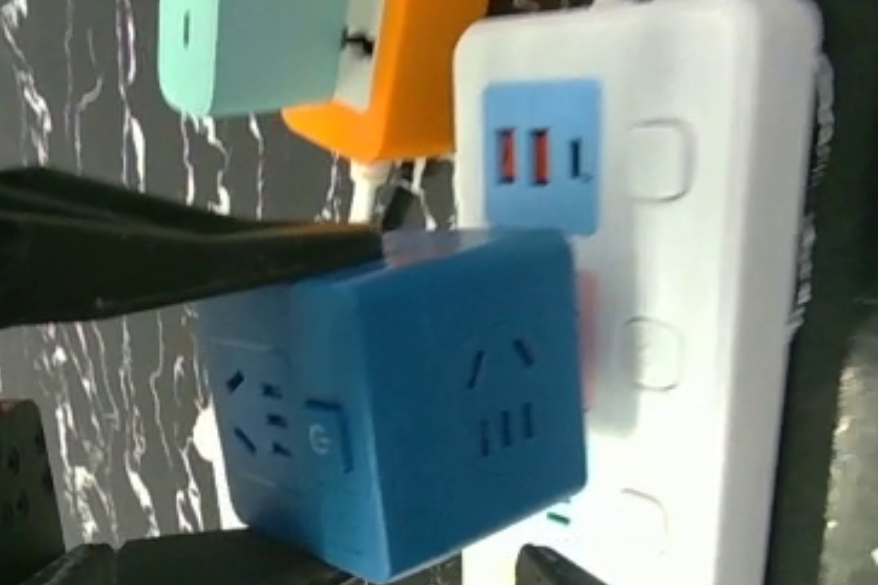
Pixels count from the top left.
If a finger tracing straight across the picture must touch the white power strip at (678,284) before the blue plug at (412,429), does it start from the right or left?
right
If you covered the half of the photo that does show the white power strip at (678,284), which half would stay visible, right or left?
left
